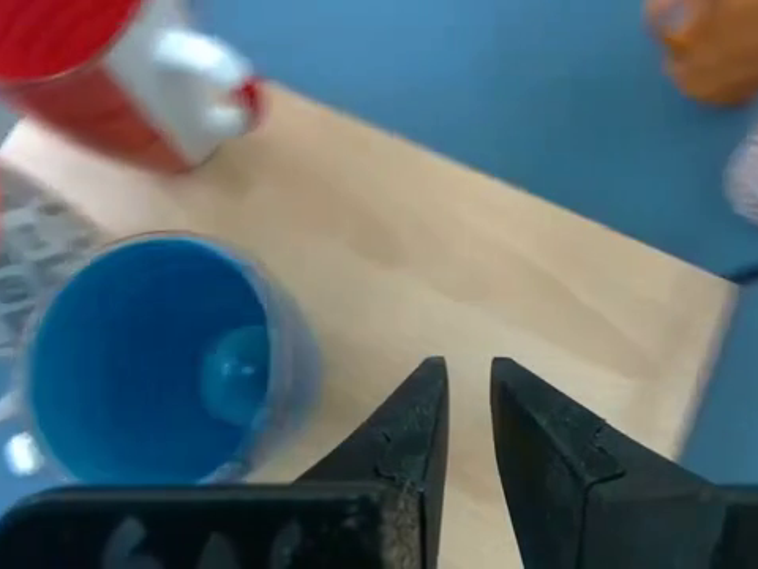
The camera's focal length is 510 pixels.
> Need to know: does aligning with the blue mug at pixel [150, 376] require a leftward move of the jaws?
yep
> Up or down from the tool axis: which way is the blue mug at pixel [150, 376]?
The gripper should go down.
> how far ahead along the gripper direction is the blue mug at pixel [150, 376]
9.4 centimeters ahead.
